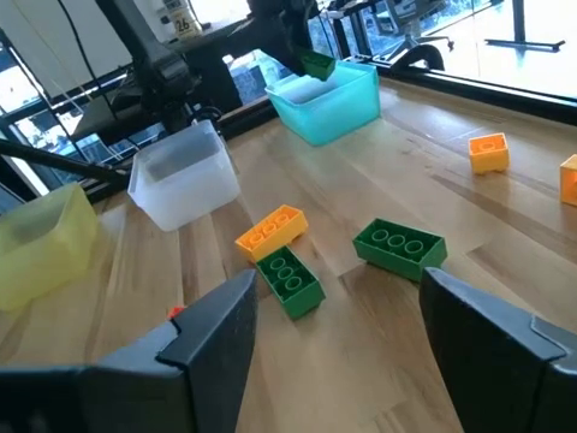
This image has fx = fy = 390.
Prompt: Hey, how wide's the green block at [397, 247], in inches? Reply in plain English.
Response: The true width of the green block at [397, 247] is 1.4 in.

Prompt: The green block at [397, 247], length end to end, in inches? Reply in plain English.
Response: The length of the green block at [397, 247] is about 2.6 in.

